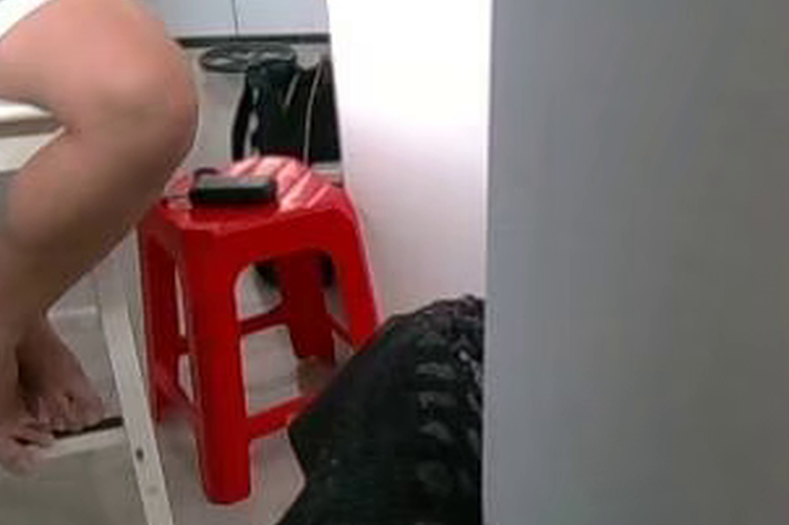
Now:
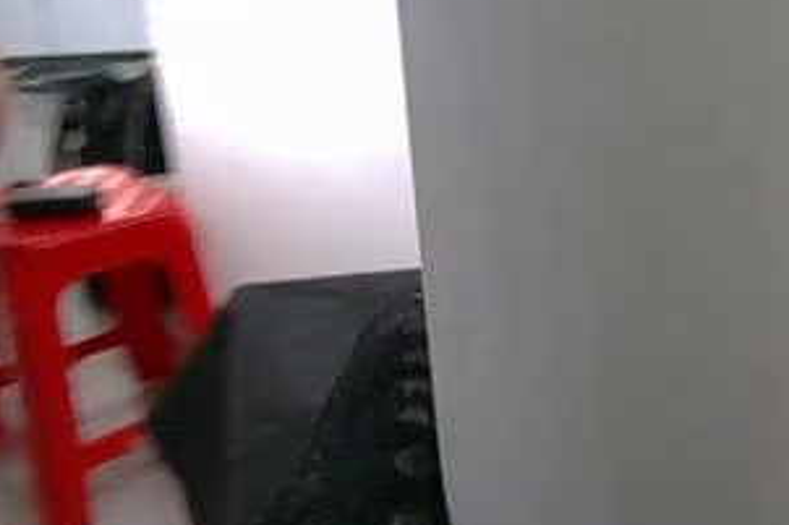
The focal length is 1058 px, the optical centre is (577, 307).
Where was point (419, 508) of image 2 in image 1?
on the gripper
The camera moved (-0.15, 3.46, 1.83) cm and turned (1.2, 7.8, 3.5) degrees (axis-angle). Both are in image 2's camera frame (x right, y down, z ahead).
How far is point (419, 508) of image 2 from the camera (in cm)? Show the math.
In image 1: it moves with the camera, so can't triangulate
Estimated depth ≈ 6.2 cm
